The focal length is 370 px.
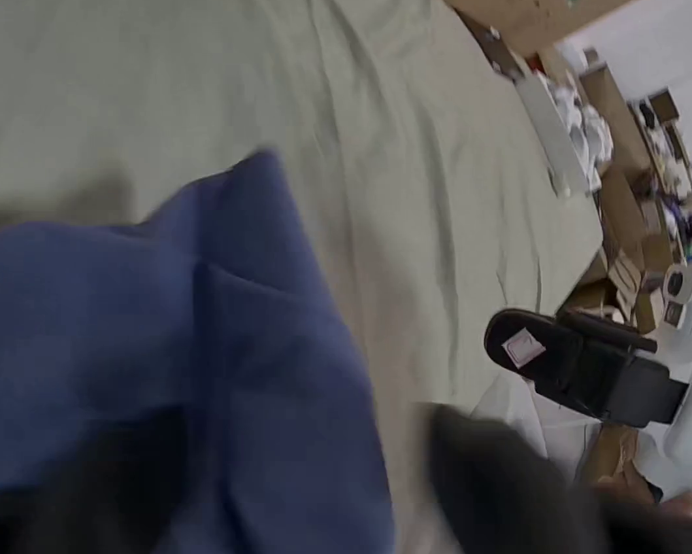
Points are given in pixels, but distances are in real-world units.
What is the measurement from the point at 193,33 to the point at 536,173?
587mm

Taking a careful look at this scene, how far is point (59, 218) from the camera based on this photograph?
5.36 inches

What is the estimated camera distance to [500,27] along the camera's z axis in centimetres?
72.7

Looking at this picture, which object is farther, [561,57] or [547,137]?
[561,57]

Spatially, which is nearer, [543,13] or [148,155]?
[148,155]

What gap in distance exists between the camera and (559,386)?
7.21 inches

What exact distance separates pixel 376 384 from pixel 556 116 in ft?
2.35

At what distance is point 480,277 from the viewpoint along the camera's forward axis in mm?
361

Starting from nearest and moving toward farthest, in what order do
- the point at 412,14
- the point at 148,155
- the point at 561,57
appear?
the point at 148,155 → the point at 412,14 → the point at 561,57

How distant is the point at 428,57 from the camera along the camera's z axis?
1.387ft

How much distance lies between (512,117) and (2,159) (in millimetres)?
703

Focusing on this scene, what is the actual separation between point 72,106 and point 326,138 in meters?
0.17

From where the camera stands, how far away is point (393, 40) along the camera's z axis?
371 mm

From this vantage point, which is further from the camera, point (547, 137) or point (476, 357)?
point (547, 137)

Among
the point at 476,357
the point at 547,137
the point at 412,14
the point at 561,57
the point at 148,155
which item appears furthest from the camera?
the point at 561,57

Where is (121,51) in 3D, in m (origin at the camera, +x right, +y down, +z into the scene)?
(-0.133, -0.135, 0.168)

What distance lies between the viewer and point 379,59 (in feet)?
1.12

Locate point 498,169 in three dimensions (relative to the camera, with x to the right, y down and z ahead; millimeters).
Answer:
(210, -141, 467)

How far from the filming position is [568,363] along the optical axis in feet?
0.59

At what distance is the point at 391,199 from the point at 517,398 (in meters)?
0.26

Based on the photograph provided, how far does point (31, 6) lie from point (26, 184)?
0.426 feet

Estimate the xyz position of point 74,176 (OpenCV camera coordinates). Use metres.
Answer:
(-0.131, -0.048, 0.143)

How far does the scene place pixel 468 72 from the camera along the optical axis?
511 millimetres
